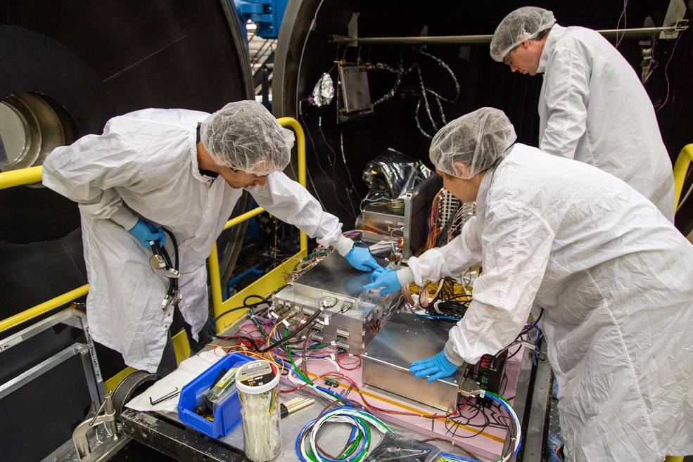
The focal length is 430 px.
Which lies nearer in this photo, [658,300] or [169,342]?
[658,300]

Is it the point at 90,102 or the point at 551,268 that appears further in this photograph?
the point at 90,102

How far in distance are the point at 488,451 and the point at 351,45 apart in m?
1.98

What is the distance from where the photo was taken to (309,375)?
1237mm

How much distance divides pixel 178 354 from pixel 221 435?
0.78 m

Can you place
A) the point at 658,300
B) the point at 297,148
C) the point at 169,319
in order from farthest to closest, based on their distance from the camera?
the point at 297,148 → the point at 169,319 → the point at 658,300

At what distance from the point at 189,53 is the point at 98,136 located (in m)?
0.80

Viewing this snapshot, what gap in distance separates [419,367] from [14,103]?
159 cm

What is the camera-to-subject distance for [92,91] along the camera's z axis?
149 centimetres

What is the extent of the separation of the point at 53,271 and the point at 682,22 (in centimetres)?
257

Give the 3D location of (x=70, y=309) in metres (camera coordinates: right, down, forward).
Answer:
(-0.80, 0.23, 1.26)

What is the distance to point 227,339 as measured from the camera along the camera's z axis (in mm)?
1434

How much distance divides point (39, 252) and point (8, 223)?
135mm

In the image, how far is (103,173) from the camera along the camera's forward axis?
1096mm

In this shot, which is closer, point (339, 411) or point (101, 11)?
point (339, 411)

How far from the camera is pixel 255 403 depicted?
0.82 meters

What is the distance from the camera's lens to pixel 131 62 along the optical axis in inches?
61.8

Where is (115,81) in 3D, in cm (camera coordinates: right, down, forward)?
(-82, -53, 155)

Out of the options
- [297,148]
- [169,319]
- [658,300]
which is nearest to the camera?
[658,300]

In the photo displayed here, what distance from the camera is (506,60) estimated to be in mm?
1746

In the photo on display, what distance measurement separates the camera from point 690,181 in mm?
1895

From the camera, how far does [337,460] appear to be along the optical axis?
3.02 feet

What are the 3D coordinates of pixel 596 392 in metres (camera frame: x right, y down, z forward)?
(0.59, 0.38, 1.02)
